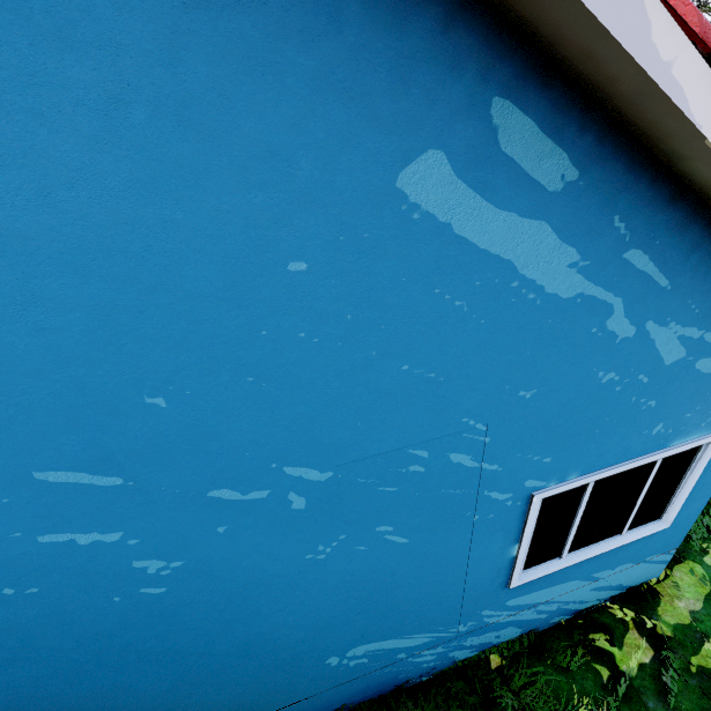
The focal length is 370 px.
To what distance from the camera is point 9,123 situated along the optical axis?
1.10 metres

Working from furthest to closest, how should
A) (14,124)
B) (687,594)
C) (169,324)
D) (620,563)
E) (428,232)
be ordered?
(687,594)
(620,563)
(428,232)
(169,324)
(14,124)

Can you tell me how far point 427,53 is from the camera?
1291mm

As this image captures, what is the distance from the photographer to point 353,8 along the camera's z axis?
1179 millimetres

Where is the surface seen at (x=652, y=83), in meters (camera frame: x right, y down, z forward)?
(1.04, -0.95, 1.27)

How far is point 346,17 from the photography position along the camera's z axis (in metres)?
1.18

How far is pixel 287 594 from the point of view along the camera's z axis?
2660mm

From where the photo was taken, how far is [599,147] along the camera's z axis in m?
1.64

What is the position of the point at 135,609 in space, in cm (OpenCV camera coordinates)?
(-135, 156, 229)

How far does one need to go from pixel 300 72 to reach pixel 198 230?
63cm

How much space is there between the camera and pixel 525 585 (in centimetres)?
376

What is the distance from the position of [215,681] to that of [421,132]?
403cm

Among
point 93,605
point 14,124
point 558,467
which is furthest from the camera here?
point 558,467

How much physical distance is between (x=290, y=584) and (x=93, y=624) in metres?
1.18

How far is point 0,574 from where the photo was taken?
6.16ft

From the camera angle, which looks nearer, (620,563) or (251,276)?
(251,276)

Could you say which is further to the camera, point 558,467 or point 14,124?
point 558,467

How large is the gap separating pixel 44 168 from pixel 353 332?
1.22 meters

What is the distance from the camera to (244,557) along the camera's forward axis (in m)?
2.33

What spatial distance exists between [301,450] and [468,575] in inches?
91.8

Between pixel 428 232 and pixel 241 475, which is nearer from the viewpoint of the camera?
pixel 428 232

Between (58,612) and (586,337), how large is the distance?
345 cm

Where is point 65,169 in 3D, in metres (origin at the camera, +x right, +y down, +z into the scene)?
(-0.92, -0.59, 1.18)
